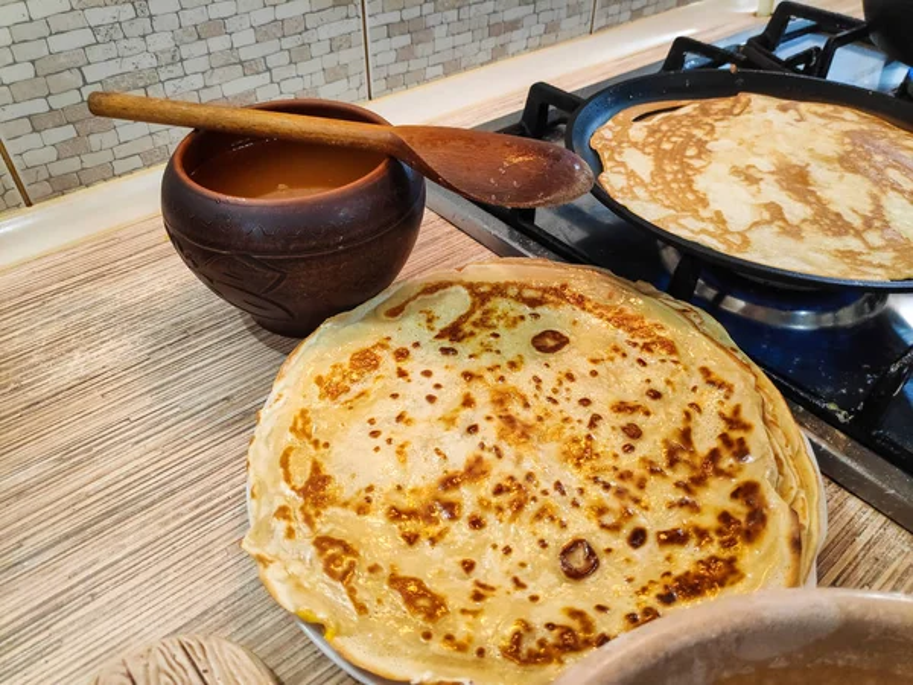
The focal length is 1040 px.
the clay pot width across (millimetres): 126
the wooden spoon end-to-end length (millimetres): 261
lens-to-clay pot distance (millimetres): 499
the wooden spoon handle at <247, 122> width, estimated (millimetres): 12
